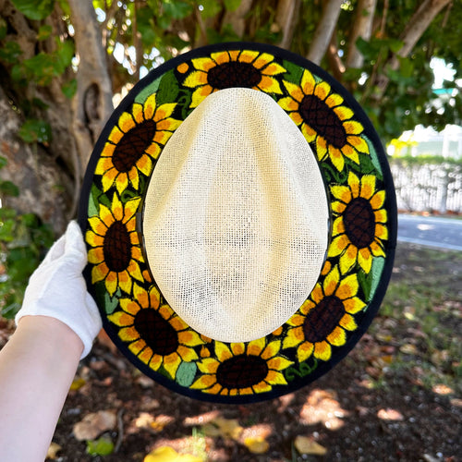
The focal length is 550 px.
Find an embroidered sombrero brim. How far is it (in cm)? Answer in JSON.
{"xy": [346, 246], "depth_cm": 57.8}
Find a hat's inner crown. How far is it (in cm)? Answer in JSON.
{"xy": [237, 217], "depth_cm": 50.9}
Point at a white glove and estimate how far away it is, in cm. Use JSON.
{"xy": [65, 289], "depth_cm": 54.5}
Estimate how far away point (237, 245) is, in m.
0.512
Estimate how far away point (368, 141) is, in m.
0.571
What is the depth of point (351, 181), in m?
0.571
